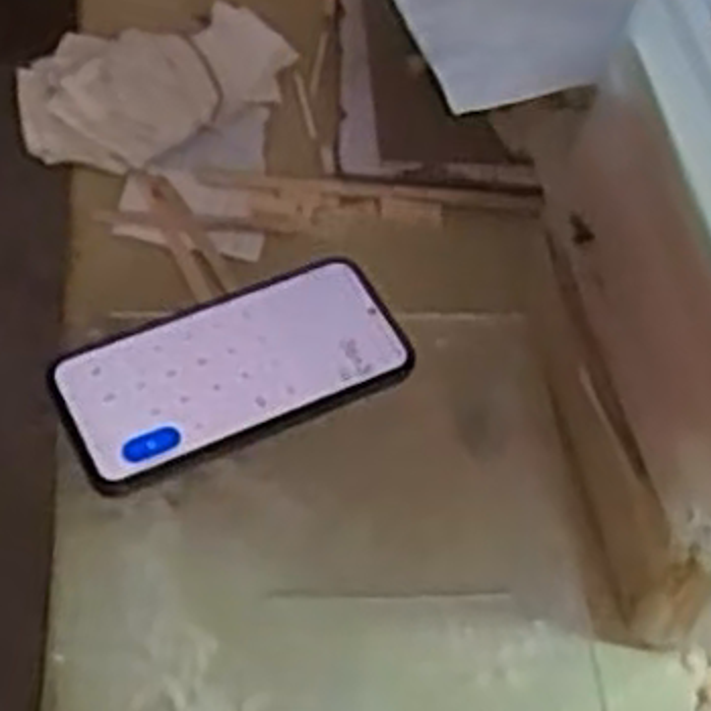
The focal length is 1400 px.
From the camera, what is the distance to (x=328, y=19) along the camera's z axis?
3.269 ft

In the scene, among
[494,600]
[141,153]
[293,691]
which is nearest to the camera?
[494,600]

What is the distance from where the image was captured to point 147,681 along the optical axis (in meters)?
0.69

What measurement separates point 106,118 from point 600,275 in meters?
0.33

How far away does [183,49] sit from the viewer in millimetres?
915

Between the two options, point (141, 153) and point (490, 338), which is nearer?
point (490, 338)

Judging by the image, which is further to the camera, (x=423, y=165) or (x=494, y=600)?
(x=423, y=165)

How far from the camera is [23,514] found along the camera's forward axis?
181.3 centimetres

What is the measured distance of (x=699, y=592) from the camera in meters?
0.67

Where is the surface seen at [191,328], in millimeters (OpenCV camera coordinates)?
(-79, -14, 683)

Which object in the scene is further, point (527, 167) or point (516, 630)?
point (527, 167)

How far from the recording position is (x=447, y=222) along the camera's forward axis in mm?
888

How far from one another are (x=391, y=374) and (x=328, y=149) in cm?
28.1

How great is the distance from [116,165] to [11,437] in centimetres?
102.0

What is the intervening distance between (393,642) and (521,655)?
2.52 inches

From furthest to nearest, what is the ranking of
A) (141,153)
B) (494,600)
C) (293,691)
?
(141,153) → (293,691) → (494,600)

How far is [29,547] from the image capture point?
180.6 centimetres

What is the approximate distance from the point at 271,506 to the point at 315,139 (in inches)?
11.27

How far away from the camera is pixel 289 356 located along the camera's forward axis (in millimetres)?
678

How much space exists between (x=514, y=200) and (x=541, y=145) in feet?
0.13

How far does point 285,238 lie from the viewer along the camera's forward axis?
0.87 meters

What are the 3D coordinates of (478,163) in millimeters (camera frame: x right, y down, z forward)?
(80, -124, 901)

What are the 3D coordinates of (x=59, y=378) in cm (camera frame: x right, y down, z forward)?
(-13.8, 1.0, 66.0)
